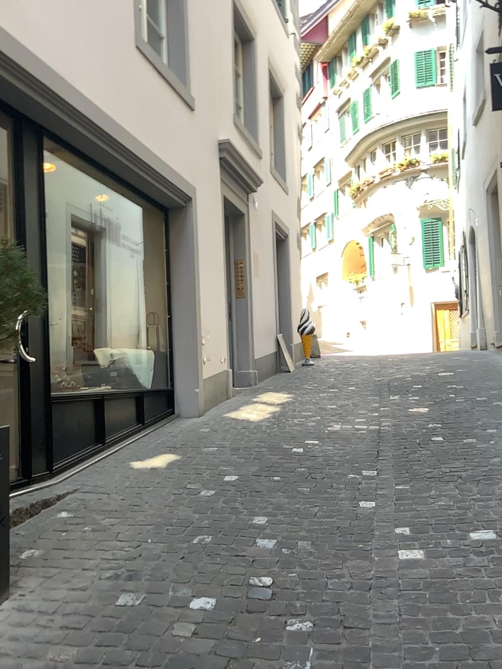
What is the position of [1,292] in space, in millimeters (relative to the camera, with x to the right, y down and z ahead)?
(-914, -152, 2581)

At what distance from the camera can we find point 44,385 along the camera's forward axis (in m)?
4.46

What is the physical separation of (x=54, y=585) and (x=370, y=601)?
4.28 ft

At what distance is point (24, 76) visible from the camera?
4137mm

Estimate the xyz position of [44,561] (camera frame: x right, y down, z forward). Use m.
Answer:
(-0.94, 1.04, 3.19)

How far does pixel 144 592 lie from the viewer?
2851mm

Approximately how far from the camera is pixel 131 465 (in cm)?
483

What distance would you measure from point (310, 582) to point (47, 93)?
10.8 ft

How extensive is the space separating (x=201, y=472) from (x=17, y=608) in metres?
1.98

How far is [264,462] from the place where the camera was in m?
4.84

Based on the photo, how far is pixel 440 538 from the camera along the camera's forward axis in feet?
10.8

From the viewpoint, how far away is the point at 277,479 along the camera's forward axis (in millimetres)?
4418

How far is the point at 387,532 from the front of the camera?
3413 millimetres

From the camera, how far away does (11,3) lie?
3999 millimetres

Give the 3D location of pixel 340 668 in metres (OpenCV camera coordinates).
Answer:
(0.29, 1.07, 2.26)
